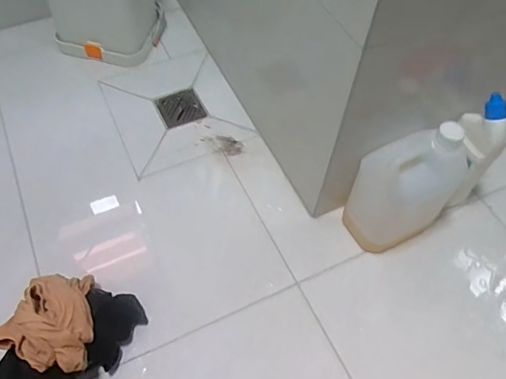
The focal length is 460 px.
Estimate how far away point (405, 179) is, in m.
0.70
